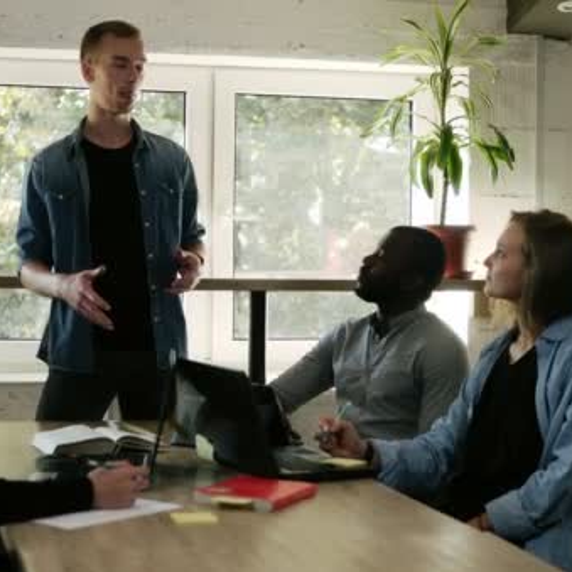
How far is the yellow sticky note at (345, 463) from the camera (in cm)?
202.2
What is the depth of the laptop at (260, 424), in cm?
199.1
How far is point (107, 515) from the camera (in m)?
1.676
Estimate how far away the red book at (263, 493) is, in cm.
179.8
